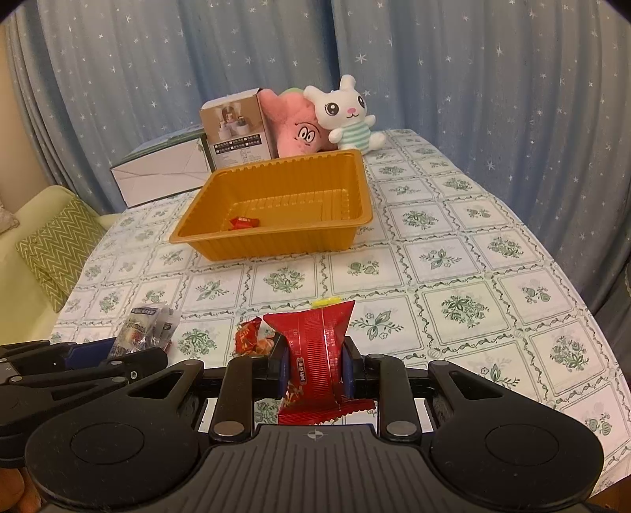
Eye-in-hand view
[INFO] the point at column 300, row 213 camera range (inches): 18.2
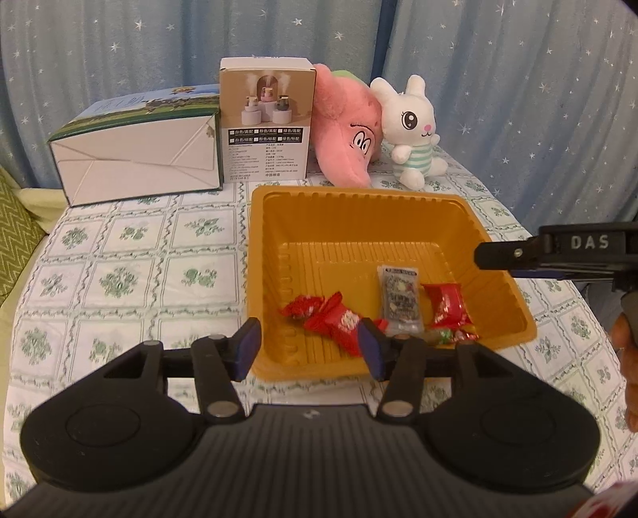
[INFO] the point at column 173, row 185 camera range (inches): 15.6
